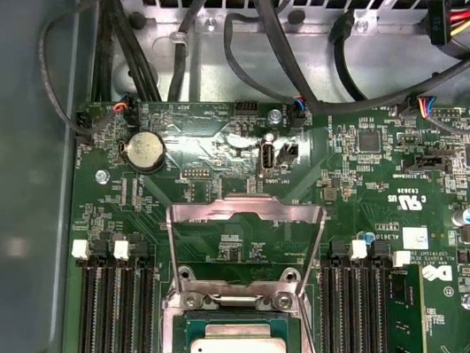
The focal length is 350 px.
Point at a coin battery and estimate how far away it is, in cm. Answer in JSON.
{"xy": [144, 151], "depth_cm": 18.7}
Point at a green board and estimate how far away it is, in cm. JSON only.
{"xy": [425, 222], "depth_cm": 18.5}
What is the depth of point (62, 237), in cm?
18.2
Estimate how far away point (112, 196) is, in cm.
19.1
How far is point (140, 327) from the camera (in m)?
0.179
